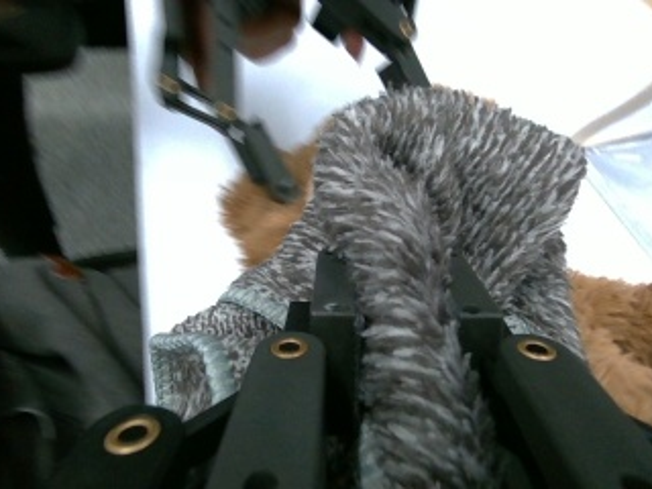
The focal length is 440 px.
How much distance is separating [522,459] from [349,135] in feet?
0.262

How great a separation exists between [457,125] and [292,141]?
0.720 ft

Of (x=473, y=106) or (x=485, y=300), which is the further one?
(x=473, y=106)

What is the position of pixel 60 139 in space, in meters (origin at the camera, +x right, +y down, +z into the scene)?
(-0.726, -0.288, 1.233)

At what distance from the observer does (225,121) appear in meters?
0.172

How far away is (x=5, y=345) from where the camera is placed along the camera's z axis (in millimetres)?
317

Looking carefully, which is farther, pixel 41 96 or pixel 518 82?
pixel 41 96

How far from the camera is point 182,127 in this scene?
1.049ft

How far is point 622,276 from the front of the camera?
0.866ft

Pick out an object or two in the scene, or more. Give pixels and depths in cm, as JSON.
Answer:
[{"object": "fuzzy garment", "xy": [439, 204], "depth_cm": 10.0}]

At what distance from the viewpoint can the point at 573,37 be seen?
40.4 centimetres

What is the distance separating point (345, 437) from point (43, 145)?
4.620 feet

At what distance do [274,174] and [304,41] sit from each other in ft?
0.838

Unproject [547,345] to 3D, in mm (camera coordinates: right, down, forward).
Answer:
(35, 16, 69)

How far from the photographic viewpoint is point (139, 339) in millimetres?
342

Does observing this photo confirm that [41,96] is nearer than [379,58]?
No

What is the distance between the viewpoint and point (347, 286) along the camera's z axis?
0.276 feet

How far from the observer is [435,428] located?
66mm
